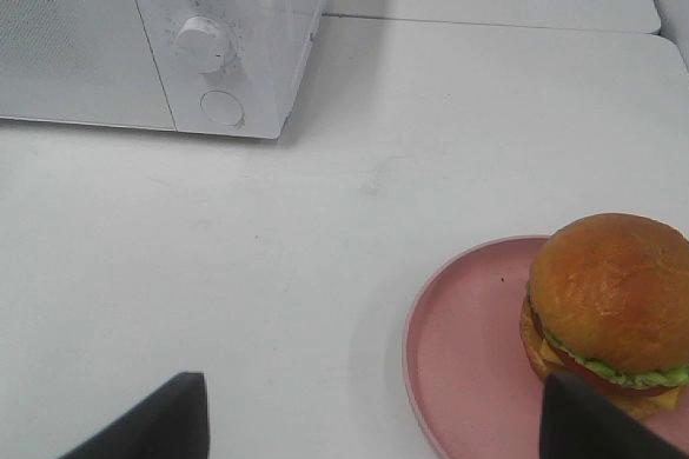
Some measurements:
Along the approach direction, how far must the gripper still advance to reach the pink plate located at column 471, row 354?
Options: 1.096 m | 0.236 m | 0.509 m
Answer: 0.236 m
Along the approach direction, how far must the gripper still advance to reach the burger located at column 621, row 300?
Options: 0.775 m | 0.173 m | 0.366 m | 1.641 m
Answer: 0.173 m
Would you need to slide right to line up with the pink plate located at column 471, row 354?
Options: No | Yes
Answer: Yes
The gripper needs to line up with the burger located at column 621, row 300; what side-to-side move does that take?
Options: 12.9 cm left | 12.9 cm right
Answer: 12.9 cm right
